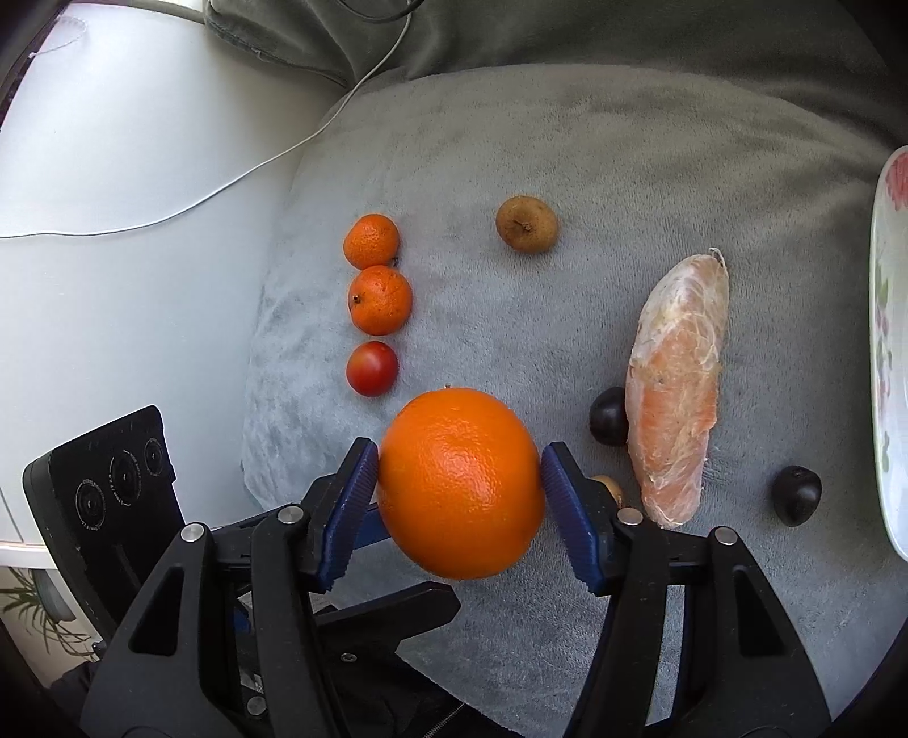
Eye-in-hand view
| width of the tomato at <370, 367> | 3.1 centimeters |
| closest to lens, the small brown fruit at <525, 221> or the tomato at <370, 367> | the small brown fruit |
